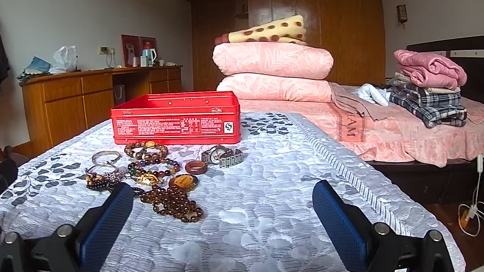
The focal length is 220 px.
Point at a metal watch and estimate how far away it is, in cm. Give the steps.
Location: (219, 156)
Edge pixels: (203, 152), (242, 160)
Size in the image = √((242 − 203)² + (160 − 152)²) = 40 px
True size ≈ 6.0 cm
Depth = focal length × true size ÷ size in the image = 220 × 6.0 ÷ 40 = 33.0 cm
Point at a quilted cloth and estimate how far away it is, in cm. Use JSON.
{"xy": [260, 271], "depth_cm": 12.5}
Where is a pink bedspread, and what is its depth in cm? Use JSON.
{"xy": [399, 137], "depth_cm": 76.7}
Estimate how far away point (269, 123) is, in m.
0.523
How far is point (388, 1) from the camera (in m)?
2.381
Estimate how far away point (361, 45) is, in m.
2.934
